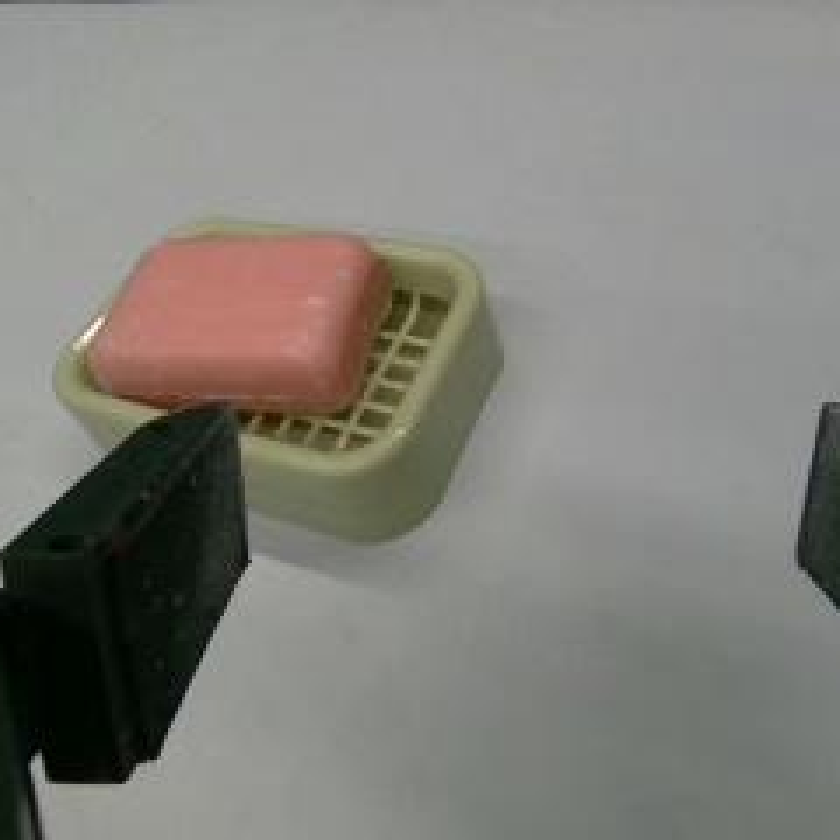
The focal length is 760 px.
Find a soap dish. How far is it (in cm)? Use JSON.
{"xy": [351, 467], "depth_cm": 18.8}
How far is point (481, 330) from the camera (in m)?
0.220
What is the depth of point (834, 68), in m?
0.301
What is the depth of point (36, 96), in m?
0.414
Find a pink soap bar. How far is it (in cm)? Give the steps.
Pixel: (243, 316)
Edges: (103, 323), (376, 323)
Size in the image = 376 - 103 = 273 px
Physical size ≈ 7.9 cm
Depth = focal length × physical size / size in the image = 760 × 7.9 / 273 = 22.0 cm
